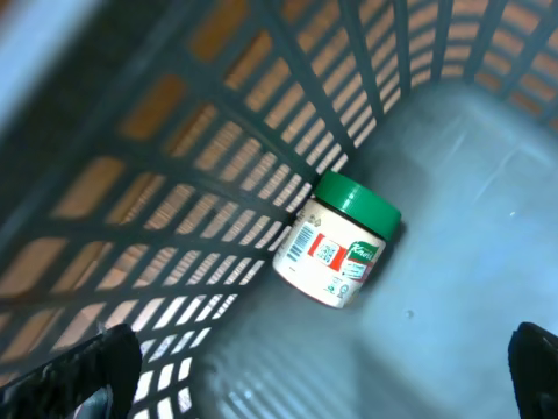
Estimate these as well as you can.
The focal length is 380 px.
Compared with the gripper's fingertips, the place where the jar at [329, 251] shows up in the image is higher.
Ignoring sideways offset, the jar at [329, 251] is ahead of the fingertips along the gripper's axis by 14.2cm.
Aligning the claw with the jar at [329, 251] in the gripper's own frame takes 0.2cm to the right and 6.3cm down.
